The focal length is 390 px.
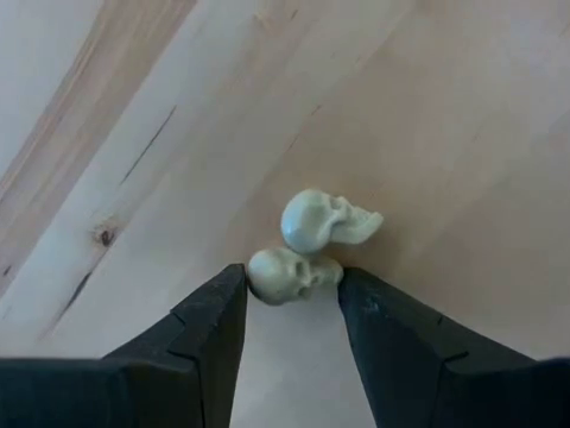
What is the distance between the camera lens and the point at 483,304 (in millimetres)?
102

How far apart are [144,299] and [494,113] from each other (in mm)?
107

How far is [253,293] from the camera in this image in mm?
104

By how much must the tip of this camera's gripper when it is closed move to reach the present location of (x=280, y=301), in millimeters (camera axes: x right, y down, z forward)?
(-6, 3, -9)

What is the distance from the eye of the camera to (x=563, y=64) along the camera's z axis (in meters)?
0.088

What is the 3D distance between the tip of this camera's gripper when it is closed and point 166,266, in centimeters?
4.0

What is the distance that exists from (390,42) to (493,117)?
0.030m

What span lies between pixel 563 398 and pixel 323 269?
64 millimetres

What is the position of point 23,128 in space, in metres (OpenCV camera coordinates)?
(-0.076, -0.025, 0.108)

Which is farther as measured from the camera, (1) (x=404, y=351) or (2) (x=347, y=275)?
(2) (x=347, y=275)

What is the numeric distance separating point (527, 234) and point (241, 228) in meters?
0.072

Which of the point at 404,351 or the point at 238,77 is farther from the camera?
the point at 238,77

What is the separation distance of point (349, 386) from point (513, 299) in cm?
5.1

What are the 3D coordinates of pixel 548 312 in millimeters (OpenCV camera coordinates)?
(67, 25, 100)

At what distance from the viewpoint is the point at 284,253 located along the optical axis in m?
0.102

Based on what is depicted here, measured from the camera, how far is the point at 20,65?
0.103 m

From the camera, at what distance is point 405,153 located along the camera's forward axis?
96 mm

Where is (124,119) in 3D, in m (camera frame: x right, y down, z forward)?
(-0.044, -0.026, 0.103)

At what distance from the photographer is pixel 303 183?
10.1 centimetres

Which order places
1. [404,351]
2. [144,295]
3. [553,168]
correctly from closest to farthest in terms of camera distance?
[404,351]
[553,168]
[144,295]

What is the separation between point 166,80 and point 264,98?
0.087 feet

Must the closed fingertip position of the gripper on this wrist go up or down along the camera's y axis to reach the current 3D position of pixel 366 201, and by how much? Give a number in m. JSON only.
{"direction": "up", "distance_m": 0.023}

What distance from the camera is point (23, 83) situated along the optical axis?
10.5 cm

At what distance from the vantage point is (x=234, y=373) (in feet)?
0.272

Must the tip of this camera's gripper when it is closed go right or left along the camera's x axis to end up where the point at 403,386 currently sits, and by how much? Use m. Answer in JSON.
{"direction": "right", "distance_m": 0.018}

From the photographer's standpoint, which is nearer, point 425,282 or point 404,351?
point 404,351

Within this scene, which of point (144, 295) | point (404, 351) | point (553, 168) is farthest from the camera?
point (144, 295)
